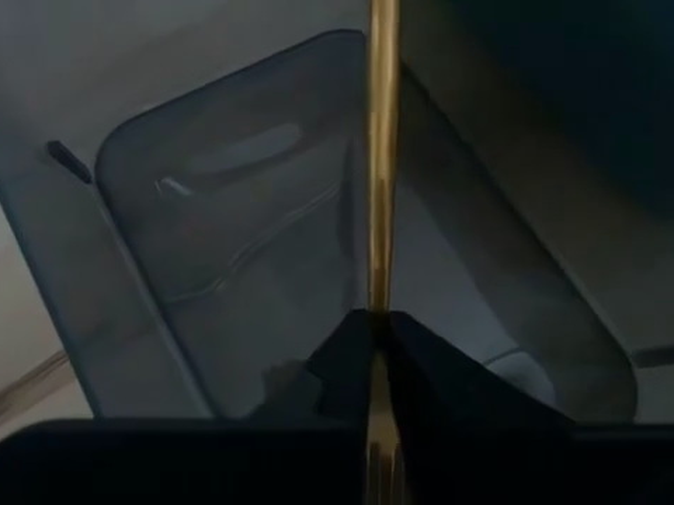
Between the point at (0, 226) and the point at (351, 63), the object deeper in the scene is the point at (351, 63).
The point at (232, 220) lies at roughly 153mm from the camera.
The z-distance from the camera to the point at (326, 386) is 67mm.
From the lens, the point at (507, 342) is about 146mm away.
The direct distance between the point at (351, 63) and the point at (638, 401) works out to 156mm.
